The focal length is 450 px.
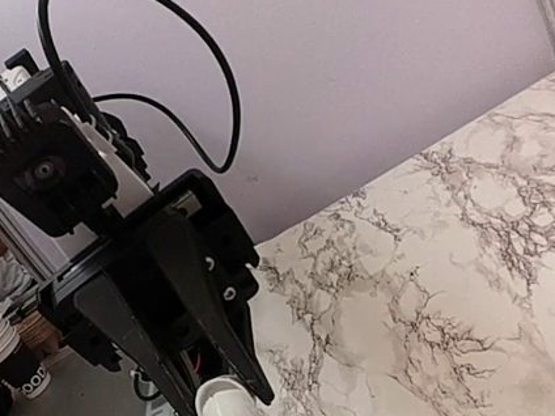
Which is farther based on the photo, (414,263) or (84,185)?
(414,263)

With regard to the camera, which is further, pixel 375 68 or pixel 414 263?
pixel 375 68

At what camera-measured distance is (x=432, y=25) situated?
678mm

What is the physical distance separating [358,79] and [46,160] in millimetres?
622

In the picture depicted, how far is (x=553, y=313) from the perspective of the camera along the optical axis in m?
0.318

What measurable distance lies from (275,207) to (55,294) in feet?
1.886

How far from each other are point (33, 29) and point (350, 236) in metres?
0.563

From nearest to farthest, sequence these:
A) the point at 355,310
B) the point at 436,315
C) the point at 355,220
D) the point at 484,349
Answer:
the point at 484,349 < the point at 436,315 < the point at 355,310 < the point at 355,220

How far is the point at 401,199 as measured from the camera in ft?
1.969

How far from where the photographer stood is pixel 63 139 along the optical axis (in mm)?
135

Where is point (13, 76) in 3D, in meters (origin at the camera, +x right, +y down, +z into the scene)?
(-0.280, -0.147, 0.415)

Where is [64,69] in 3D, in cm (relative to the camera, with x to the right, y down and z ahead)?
(-11.5, -7.8, 22.2)

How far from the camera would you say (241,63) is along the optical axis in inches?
25.96

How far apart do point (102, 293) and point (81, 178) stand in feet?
0.162

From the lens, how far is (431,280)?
43.5 cm

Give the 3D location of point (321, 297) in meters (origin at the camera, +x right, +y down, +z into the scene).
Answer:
(0.051, 0.102, 0.507)

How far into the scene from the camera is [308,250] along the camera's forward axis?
61.4cm

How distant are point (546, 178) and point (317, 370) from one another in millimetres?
339

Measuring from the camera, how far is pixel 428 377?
0.338m

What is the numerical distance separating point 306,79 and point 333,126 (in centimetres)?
8.7

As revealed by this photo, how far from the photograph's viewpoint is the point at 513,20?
2.267 ft

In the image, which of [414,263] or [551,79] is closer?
[414,263]

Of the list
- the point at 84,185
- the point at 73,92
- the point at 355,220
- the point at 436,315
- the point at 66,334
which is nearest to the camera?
the point at 84,185
